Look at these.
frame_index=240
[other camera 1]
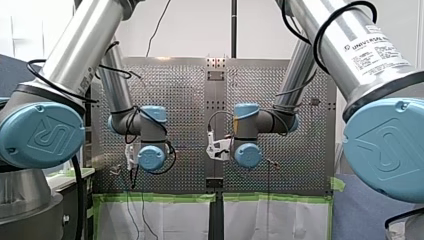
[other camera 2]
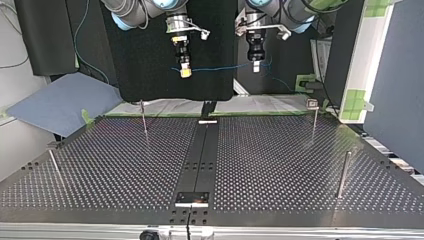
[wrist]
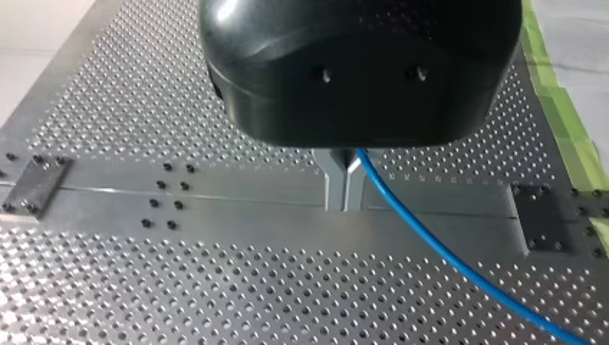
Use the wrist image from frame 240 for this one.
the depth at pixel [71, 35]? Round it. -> 0.77 meters.
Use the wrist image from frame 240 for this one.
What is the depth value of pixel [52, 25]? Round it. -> Estimated at 0.80 meters.
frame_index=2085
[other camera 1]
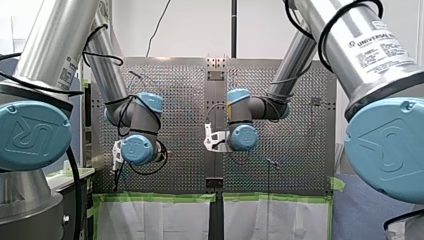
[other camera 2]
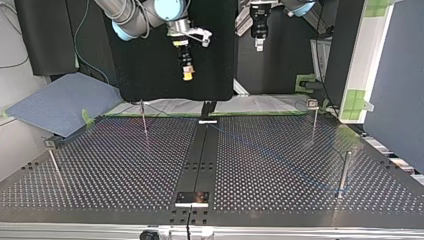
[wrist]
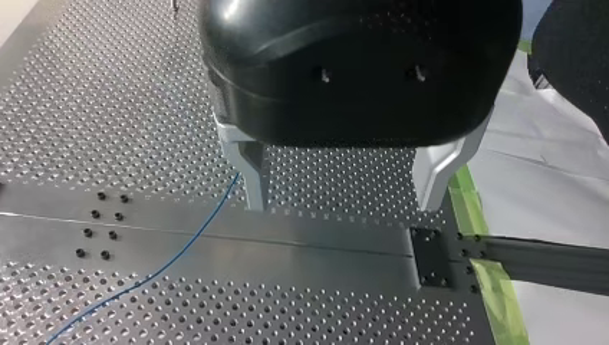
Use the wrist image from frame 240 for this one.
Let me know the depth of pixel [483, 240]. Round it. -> I'd say 0.51 meters.
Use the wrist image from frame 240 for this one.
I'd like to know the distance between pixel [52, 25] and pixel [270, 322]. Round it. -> ~0.71 meters
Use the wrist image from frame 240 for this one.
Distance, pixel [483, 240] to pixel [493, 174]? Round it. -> It's about 0.11 meters.
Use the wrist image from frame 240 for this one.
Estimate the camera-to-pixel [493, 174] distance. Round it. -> Somewhere near 0.58 meters.
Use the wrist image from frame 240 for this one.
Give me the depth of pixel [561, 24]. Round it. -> Maybe 0.83 meters.
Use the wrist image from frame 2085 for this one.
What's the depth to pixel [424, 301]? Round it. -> 0.60 meters, roughly.
